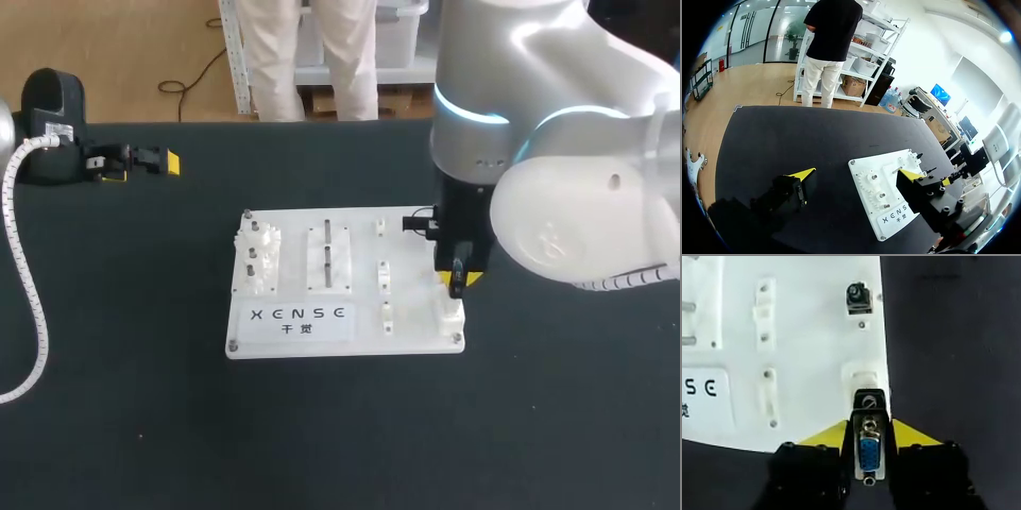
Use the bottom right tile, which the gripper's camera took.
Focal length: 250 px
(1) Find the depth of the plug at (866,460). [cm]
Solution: 10.9 cm.
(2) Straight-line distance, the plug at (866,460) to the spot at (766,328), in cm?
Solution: 13.0 cm.
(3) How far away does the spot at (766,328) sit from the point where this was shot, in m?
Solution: 0.184 m.
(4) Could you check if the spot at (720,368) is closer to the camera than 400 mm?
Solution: Yes.
